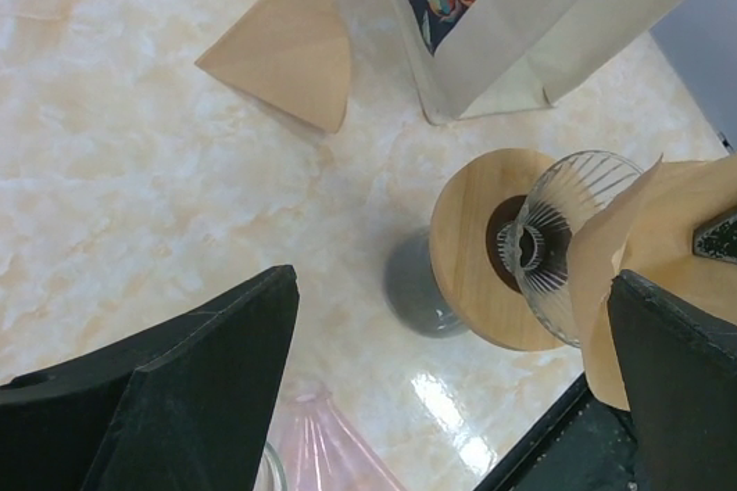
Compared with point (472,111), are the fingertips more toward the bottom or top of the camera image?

The fingertips are closer to the bottom edge than point (472,111).

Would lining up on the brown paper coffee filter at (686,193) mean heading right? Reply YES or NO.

YES

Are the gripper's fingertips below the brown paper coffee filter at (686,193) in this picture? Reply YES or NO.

YES.

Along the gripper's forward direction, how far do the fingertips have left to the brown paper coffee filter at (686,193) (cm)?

About 8.2 centimetres.

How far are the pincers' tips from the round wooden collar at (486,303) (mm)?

About 150 millimetres straight-line.

